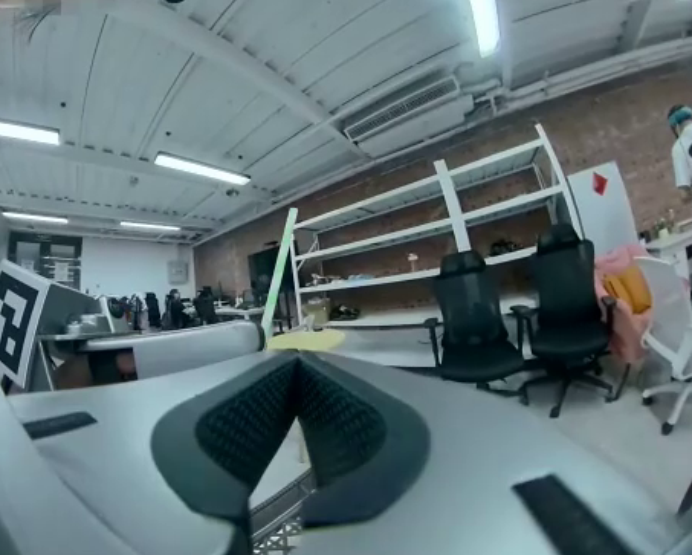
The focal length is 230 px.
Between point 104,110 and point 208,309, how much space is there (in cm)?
271.1

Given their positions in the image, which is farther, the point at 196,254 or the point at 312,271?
the point at 196,254

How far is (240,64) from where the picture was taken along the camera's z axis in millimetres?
992

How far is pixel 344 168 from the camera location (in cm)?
278.6

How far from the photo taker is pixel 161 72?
0.89m

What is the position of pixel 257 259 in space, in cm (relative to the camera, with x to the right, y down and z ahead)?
(-134.1, -25.3, 332.8)

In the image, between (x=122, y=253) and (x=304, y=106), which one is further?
(x=122, y=253)

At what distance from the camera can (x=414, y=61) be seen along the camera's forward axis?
4.725 feet

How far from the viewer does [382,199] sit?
2.13m

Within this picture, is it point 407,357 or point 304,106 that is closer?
point 304,106

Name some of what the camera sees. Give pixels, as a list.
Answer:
- straw (281, 254)

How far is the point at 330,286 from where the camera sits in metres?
2.44

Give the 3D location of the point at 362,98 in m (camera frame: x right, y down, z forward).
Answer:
(0.211, -1.562, 1.682)

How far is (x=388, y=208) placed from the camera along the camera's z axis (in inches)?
99.19

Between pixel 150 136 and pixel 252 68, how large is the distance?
4.465 feet

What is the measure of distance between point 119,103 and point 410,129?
2.72 metres

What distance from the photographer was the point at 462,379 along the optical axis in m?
1.20

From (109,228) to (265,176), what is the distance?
3.44 m
